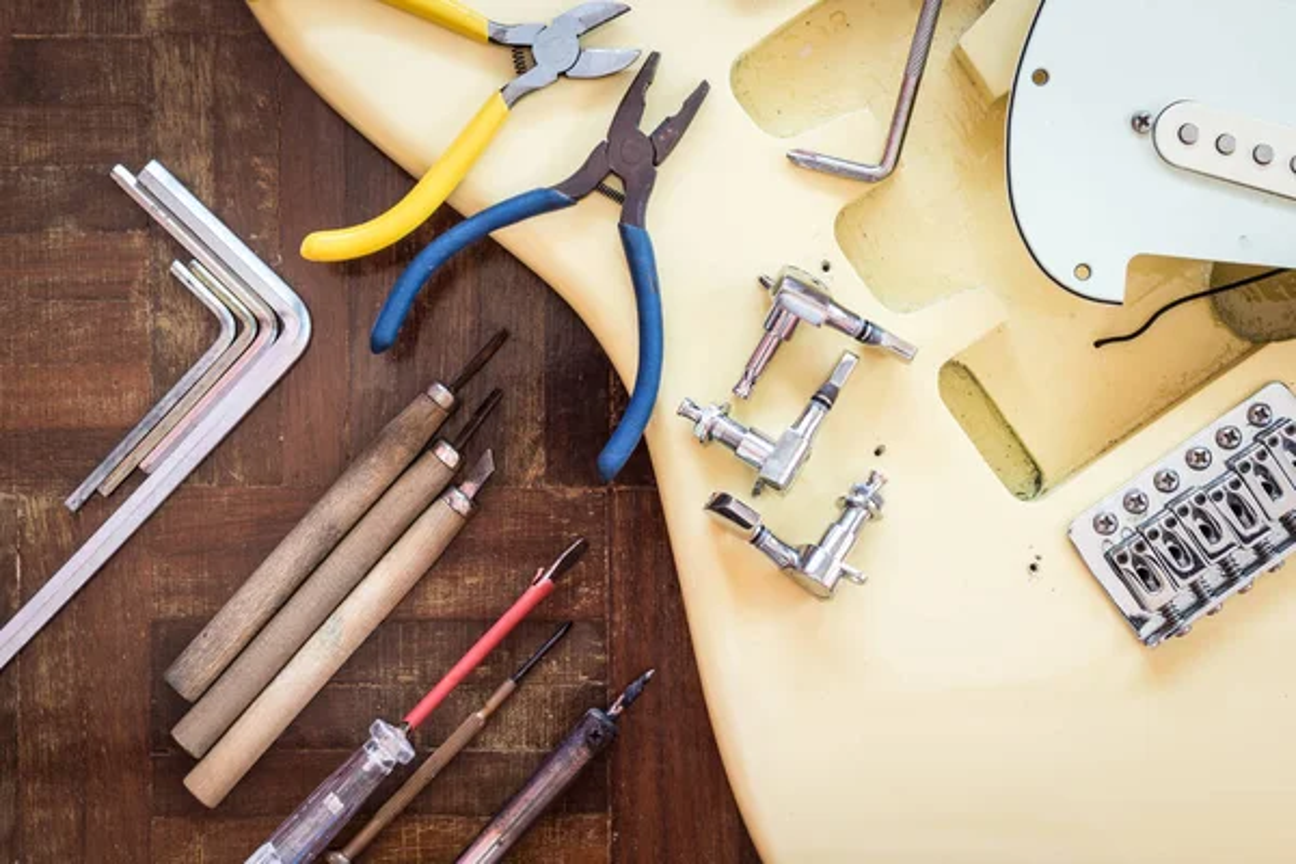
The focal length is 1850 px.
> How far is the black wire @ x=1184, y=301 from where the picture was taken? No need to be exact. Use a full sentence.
The range from the camera to the black wire @ x=1184, y=301 is 21 inches.
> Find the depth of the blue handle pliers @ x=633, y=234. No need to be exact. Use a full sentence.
The camera sees the blue handle pliers @ x=633, y=234 at a depth of 20 inches.
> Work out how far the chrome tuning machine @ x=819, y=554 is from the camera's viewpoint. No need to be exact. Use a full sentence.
In this image, the depth of the chrome tuning machine @ x=819, y=554 is roughly 20 inches.
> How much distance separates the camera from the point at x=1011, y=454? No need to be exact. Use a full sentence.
The depth of the point at x=1011, y=454 is 22 inches.
